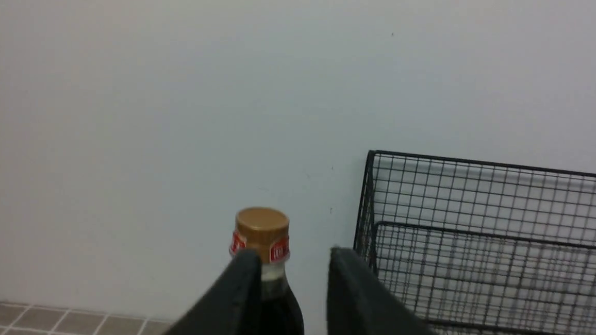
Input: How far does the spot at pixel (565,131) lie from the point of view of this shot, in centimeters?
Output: 50.6 centimeters.
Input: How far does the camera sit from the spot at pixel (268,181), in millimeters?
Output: 523 millimeters.
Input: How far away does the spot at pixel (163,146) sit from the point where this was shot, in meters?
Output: 0.512 meters.
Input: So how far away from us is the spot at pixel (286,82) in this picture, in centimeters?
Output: 49.2 centimeters.
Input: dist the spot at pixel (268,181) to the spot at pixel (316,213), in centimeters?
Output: 6.7 centimeters.
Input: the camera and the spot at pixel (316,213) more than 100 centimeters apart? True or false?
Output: False.
